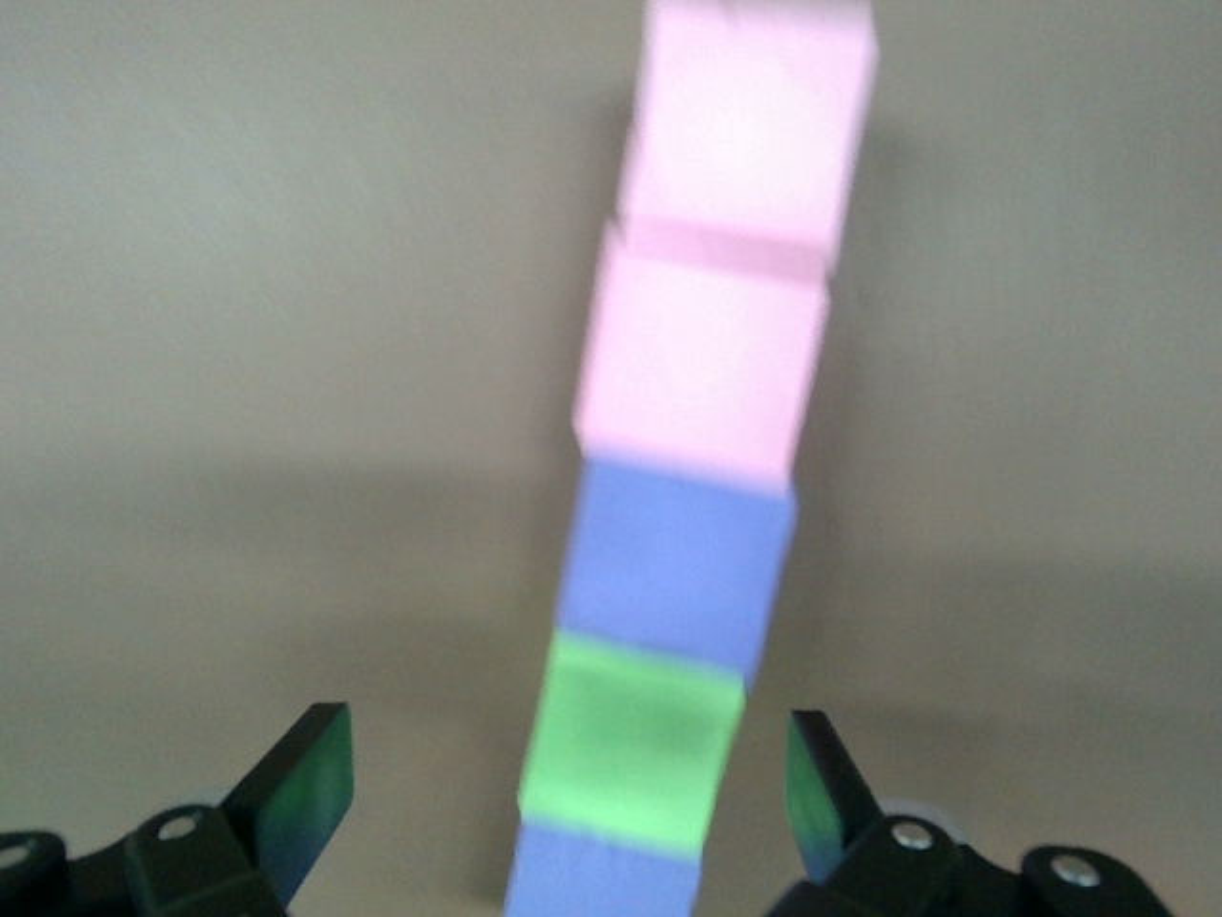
With a dark bar growing down from the image's top, would the green block near [634, 726] stay uncovered longer than the pink block near [701, 354]? Return JSON. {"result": "yes"}
Scanning the photo from top to bottom, do you reach the green block near [634, 726] before the pink block near [701, 354]? Return JSON. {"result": "no"}
